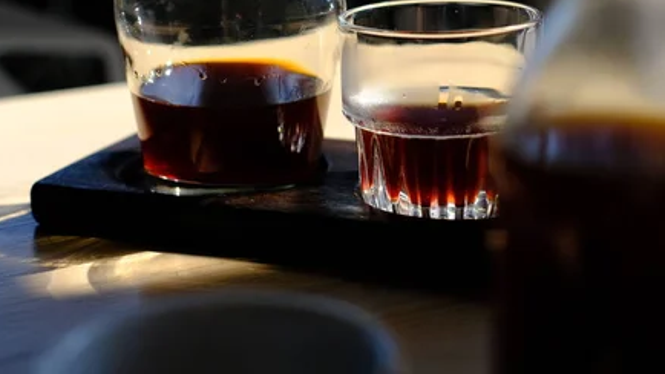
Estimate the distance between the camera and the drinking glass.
745 millimetres
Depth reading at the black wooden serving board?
709 millimetres
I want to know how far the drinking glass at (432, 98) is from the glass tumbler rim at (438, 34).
41 millimetres
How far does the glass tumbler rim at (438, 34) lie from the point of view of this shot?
712 millimetres
